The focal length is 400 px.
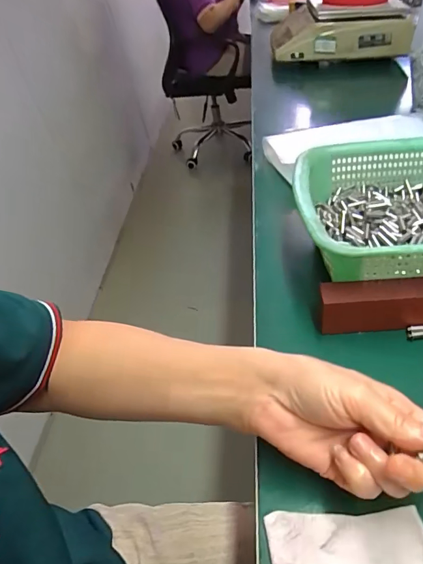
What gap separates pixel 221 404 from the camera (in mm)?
249

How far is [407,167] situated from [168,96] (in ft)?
7.38

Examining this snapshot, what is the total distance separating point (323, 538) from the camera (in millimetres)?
208

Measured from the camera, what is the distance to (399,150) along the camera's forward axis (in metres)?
0.46

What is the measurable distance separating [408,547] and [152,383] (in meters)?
0.19

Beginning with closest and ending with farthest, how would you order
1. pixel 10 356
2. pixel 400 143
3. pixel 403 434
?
pixel 403 434 < pixel 10 356 < pixel 400 143

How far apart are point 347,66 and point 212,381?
1.02m

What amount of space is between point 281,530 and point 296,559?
1.7 cm

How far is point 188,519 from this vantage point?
15.57 inches

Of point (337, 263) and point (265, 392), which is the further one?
point (337, 263)

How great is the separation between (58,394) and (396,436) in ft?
0.83

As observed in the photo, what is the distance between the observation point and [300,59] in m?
1.02

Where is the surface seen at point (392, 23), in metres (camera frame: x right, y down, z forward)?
(0.426, -0.588, 0.937)

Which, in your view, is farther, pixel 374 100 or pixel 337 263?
pixel 374 100

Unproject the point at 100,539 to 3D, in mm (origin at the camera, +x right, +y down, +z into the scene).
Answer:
(-96, 232, 361)

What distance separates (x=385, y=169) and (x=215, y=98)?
228.9 centimetres

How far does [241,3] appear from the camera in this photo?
2.22 m

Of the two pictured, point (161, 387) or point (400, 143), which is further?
point (400, 143)

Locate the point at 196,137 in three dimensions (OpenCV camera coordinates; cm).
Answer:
(-5.8, -91.9, 282.7)

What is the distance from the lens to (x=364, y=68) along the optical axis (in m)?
1.01

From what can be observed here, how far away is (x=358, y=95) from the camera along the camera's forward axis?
1025 millimetres

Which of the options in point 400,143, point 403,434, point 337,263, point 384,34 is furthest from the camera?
point 384,34

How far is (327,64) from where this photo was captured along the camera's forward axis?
1024mm
